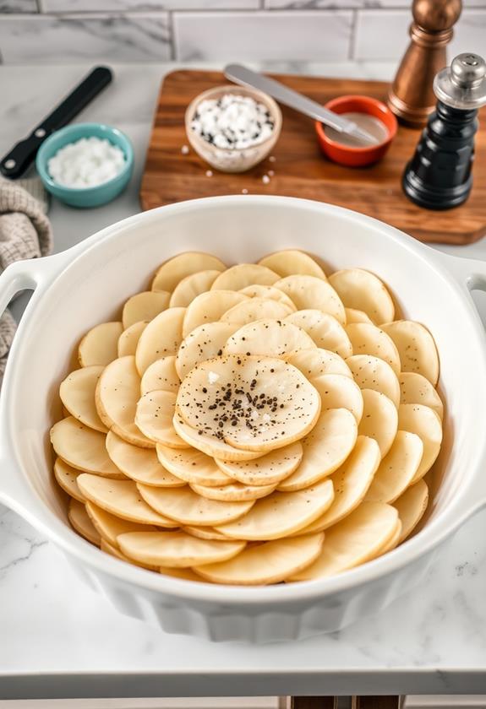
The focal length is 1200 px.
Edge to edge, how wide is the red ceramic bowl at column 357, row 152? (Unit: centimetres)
Somewhere near 7 cm.
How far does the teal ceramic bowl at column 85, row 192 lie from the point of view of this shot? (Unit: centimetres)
Depth: 100 cm.
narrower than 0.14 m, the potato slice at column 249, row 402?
yes
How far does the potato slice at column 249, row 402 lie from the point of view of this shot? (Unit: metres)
About 0.84 m.
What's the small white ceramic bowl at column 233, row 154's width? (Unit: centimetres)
Somewhere near 8 cm.
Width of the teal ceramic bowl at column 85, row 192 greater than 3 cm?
yes
